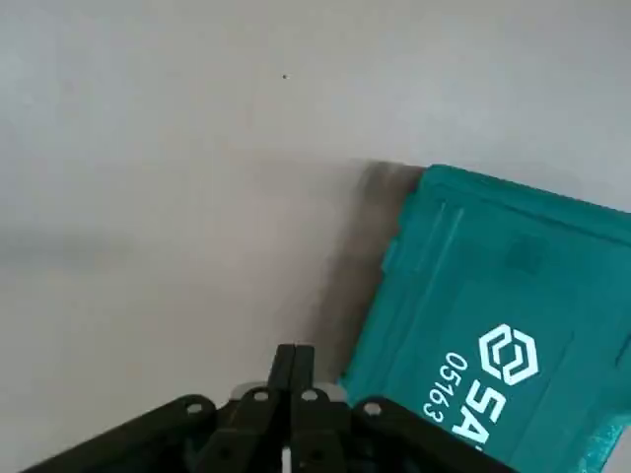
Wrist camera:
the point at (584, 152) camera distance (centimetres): 45.7
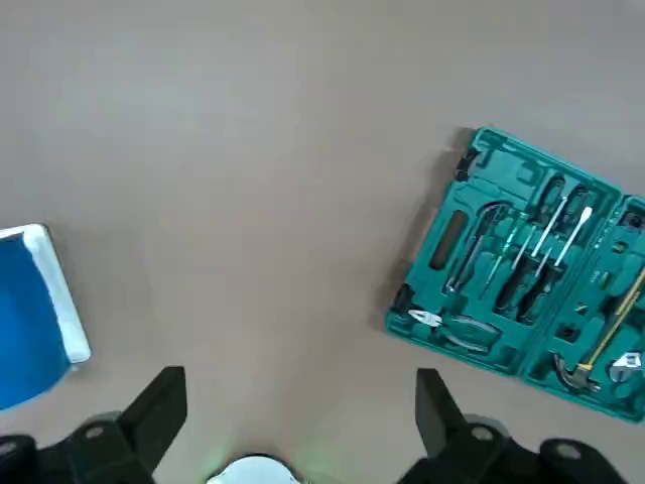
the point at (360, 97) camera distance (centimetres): 58.3
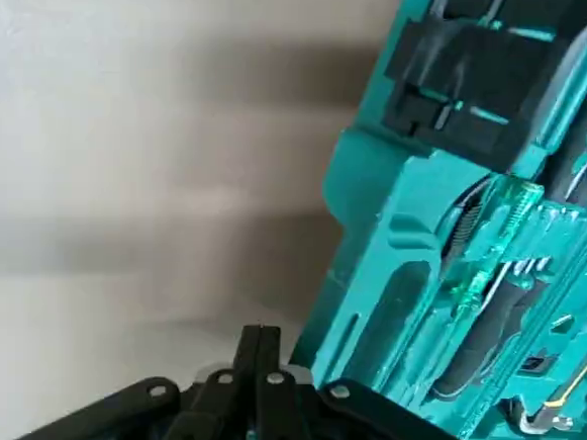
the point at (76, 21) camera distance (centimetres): 18.6
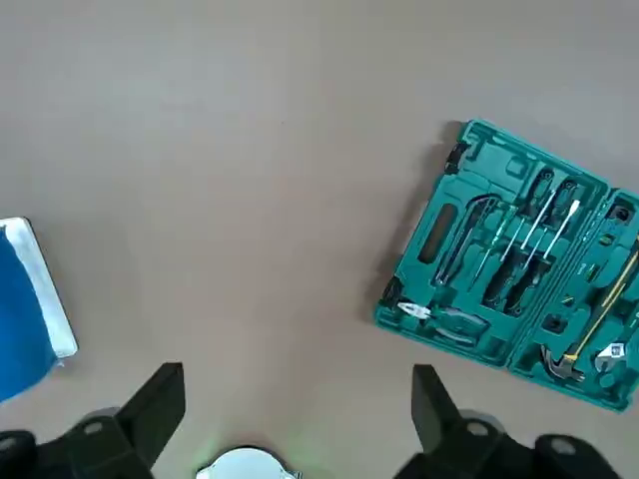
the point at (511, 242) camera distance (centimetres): 61.7
